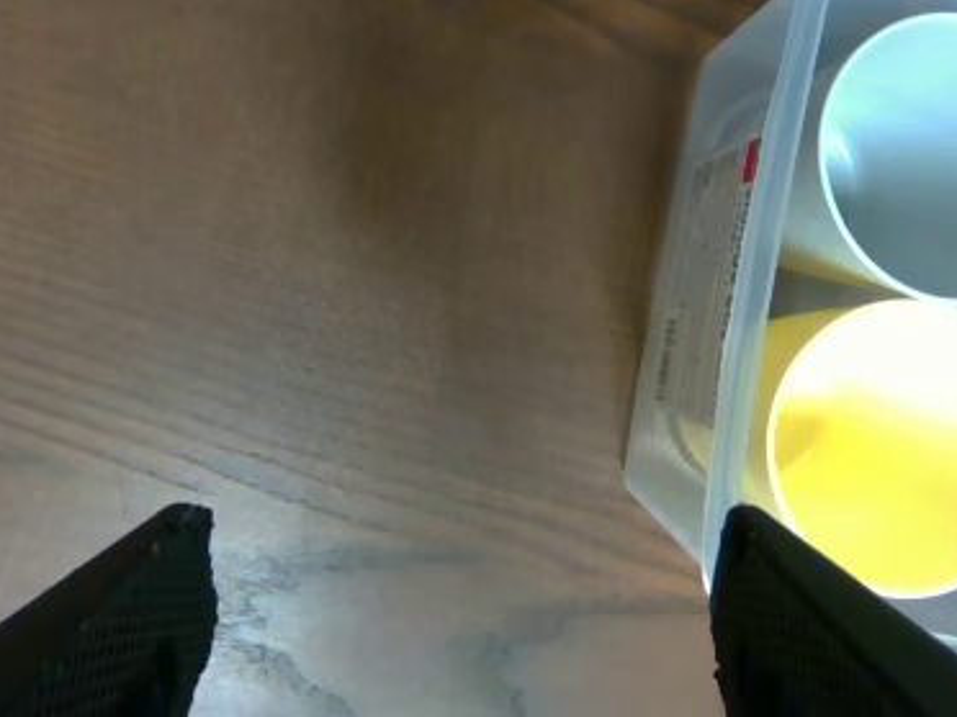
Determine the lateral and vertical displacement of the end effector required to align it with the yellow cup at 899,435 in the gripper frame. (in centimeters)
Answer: The gripper should go 13.6 centimeters right and 8.6 centimeters down.
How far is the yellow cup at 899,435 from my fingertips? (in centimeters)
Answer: 20.7 centimeters, roughly.
